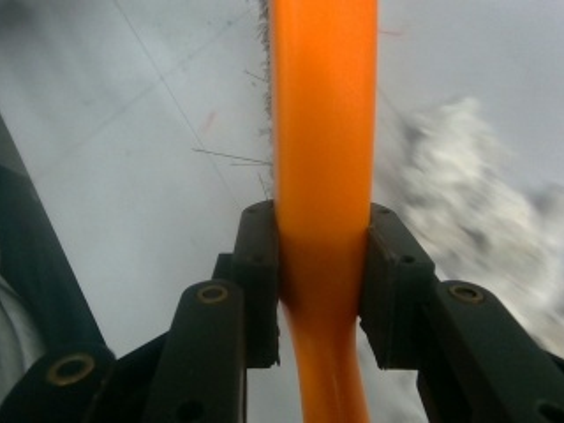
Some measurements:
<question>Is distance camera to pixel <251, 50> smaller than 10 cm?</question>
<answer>No.</answer>
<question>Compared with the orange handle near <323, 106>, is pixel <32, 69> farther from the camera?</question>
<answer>Yes.</answer>
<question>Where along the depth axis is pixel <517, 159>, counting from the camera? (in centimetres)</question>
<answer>16.8 cm.</answer>
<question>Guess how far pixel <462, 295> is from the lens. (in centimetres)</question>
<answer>7.1 cm.</answer>
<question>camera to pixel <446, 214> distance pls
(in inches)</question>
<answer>6.8 in.</answer>
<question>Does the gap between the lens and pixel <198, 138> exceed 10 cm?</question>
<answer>Yes.</answer>
